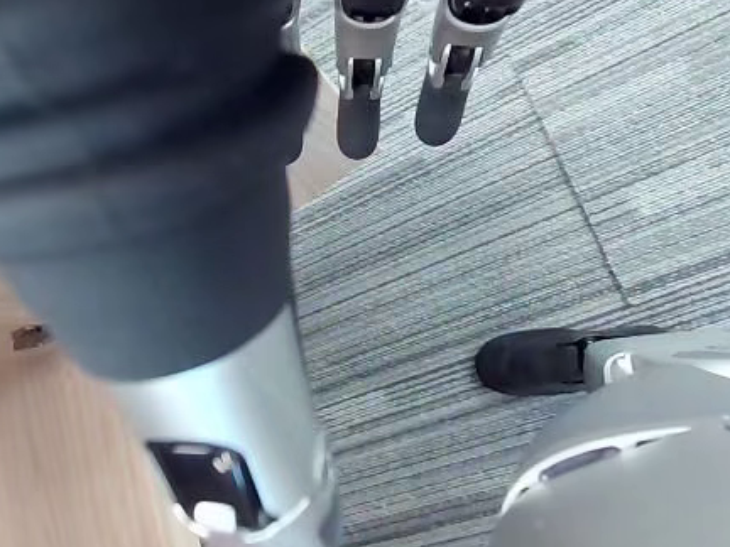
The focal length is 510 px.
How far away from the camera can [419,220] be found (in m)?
0.640

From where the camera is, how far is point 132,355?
68 millimetres

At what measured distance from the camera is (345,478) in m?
0.630

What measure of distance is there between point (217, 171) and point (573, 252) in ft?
1.917

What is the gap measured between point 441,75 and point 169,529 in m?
0.652

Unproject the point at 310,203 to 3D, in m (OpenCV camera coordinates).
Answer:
(-0.074, -0.094, 0.678)

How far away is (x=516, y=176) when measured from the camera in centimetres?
61.5

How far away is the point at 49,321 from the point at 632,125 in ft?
2.082

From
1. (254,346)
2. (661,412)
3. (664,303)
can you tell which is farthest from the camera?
(664,303)

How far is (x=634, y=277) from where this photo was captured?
575 millimetres

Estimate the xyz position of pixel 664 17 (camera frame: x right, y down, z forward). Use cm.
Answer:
(31.6, -27.3, 58.8)

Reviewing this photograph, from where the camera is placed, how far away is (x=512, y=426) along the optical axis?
0.590 m

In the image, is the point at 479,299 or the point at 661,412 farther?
the point at 479,299

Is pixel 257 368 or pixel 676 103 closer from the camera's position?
pixel 257 368

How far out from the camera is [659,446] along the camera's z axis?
16.9 cm

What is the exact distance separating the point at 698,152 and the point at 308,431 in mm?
611

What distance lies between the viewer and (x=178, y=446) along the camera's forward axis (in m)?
0.075

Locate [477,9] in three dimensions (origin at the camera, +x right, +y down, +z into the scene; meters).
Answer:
(0.025, -0.060, 0.121)

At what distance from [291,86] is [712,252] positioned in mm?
608

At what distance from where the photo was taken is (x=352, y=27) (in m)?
0.138

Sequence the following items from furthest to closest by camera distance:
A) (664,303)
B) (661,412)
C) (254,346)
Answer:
(664,303) > (661,412) > (254,346)

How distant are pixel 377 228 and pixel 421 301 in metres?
0.106
